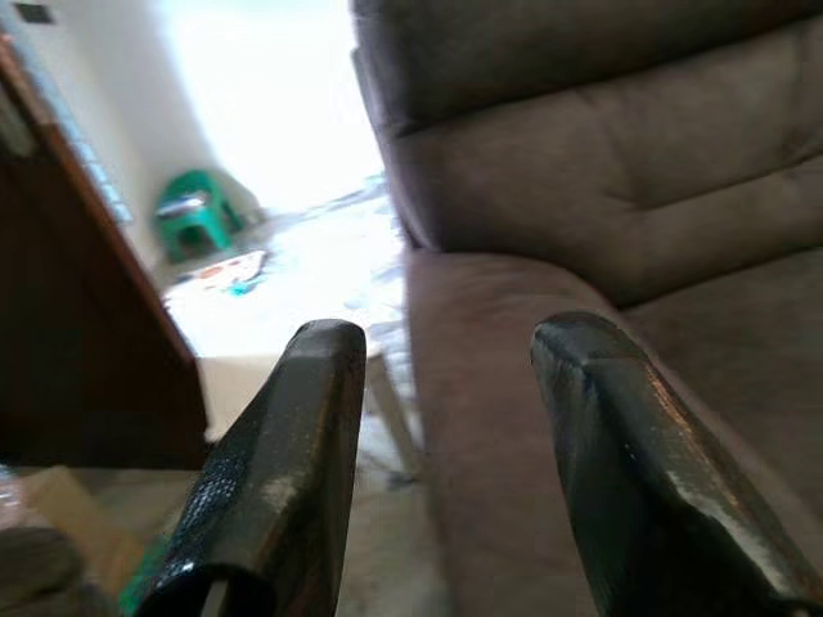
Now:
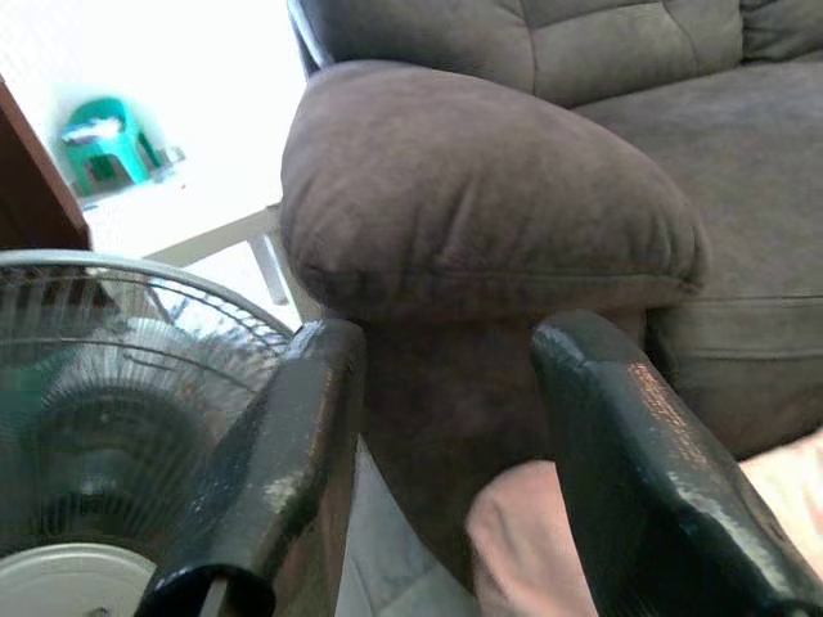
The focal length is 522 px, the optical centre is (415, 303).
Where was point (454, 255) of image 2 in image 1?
out of view
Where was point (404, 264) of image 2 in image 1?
out of view
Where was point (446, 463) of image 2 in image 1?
out of view
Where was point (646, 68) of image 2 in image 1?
[766, 242]
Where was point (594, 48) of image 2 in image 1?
[710, 227]
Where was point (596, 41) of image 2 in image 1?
[711, 220]
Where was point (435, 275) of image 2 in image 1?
out of view
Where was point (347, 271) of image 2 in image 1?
out of view
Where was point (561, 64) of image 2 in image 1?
[674, 247]
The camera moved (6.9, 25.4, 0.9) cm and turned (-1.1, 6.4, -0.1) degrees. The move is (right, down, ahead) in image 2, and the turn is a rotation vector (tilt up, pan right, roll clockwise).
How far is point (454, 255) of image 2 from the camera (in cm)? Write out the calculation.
In image 1: out of view, so can't triangulate
Depth: about 26.4 cm
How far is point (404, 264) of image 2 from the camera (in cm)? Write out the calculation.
In image 1: out of view, so can't triangulate
Depth: about 26.2 cm
